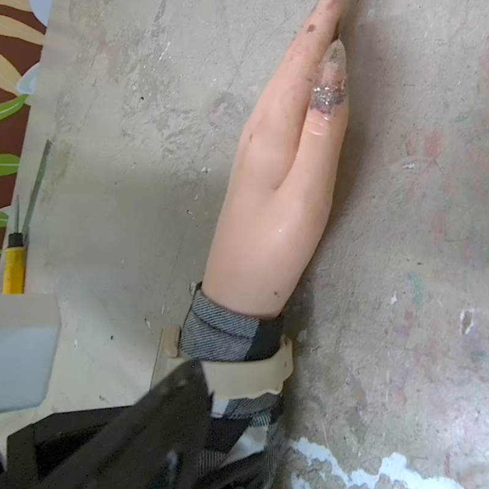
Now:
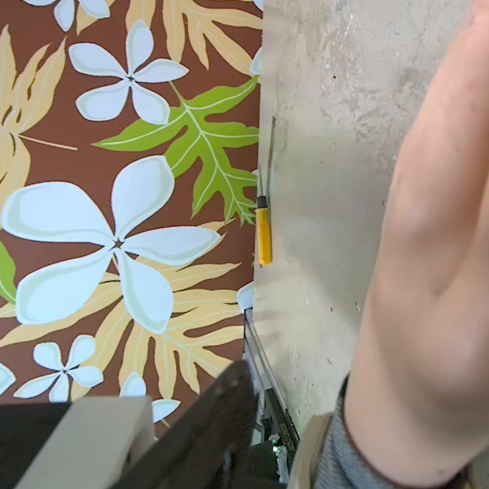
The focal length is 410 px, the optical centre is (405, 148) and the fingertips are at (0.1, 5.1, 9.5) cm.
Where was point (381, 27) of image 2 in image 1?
[200, 56]
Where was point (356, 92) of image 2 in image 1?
[167, 112]
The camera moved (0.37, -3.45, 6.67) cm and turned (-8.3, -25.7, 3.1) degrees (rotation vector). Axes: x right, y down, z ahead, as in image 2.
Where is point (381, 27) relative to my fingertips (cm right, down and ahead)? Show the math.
In image 1: (200, 56)
Lens distortion: small
Without the rotation = (200, 56) rotated by (8.3, 25.7, -3.1) degrees = (390, 10)
Parallax in y = 10 − 27 = -17 px
Pixels from centre = 10 − 148 = -138 px
Depth = (focal length × move down − pixels from centre × move ahead) / parallax = (410 × (-3.45) − (-138) × 6.67) / (-17) = (-1414.5 − (-920.46)) / (-17) = -494.04 / (-17) = 29.1 cm
Right of the camera ≈ -1.7 cm
Down from the camera ≈ -8.1 cm
Offset = (right, down, depth) − fingertips = (-1.7, -8.1, 29.1) − (0.1, 5.1, 9.5) = (-1.8, -13.2, 19.6) cm
If I closed now, would that point be between the fingertips? no
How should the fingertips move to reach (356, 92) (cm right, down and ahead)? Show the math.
In image 1: (167, 112)
Lens distortion: small
Without the rotation = (167, 112) rotated by (8.3, 25.7, -3.1) degrees = (368, 66)
Parallax in y = 66 − 92 = -26 px
Pixels from centre = 66 − 148 = -82 px
Depth = (focal length × move down − pixels from centre × move ahead) / parallax = (410 × (-3.45) − (-82) × 6.67) / (-26) = (-1414.5 − (-546.94)) / (-26) = -867.56 / (-26) = 33.4 cm
Right of the camera ≈ -4.0 cm
Down from the camera ≈ -4.3 cm
Offset = (right, down, depth) − fingertips = (-4.0, -4.3, 33.4) − (0.1, 5.1, 9.5) = (-4.1, -9.4, 23.9) cm
If I closed now, would that point be between the fingertips? no
